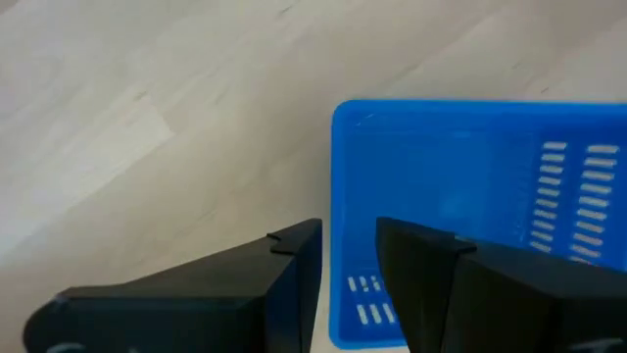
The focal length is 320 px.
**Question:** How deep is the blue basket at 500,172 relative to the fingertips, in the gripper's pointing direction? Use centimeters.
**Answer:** about 11.0 cm

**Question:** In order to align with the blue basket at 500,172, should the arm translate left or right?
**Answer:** right

